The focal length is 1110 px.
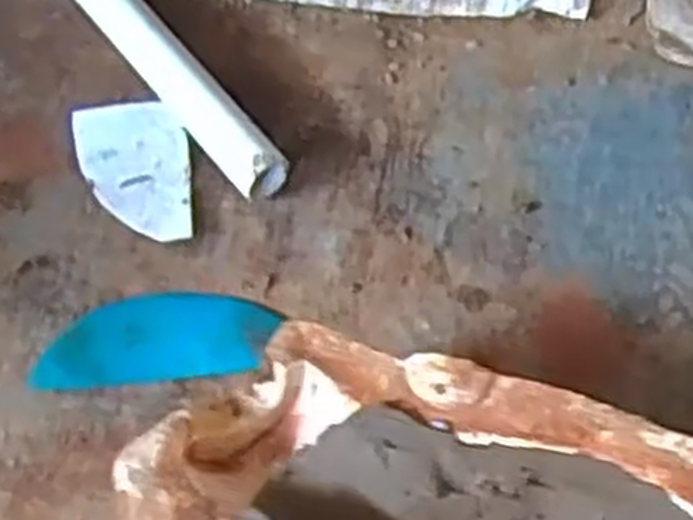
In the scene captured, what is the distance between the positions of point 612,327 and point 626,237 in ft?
0.152

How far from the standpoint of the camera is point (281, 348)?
427 mm

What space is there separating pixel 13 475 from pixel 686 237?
317 millimetres

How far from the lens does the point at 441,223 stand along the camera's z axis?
518 mm

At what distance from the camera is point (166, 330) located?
1.604ft

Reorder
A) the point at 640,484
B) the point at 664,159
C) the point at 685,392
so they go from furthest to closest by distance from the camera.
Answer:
the point at 664,159
the point at 685,392
the point at 640,484

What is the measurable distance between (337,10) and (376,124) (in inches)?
2.95

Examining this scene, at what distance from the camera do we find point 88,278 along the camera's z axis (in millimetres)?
505

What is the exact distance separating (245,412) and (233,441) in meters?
0.014

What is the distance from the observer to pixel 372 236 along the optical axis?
20.18 inches

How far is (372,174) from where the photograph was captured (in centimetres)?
52.9

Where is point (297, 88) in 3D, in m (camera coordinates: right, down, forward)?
(-0.024, -0.086, 0.555)

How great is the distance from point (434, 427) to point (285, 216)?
15.5 centimetres

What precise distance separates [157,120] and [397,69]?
124 millimetres

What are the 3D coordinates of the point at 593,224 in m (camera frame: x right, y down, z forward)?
(0.114, -0.016, 0.519)

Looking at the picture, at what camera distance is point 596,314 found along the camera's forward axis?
1.633 feet

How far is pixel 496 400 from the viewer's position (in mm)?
399

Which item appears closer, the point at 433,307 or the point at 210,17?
the point at 433,307

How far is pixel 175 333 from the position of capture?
0.488 metres

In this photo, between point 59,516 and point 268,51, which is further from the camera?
point 268,51

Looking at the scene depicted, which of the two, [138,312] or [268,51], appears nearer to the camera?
[138,312]

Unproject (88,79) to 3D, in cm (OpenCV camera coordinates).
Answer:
(-13.0, -9.1, 55.1)

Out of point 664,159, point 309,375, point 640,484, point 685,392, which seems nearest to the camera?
point 640,484
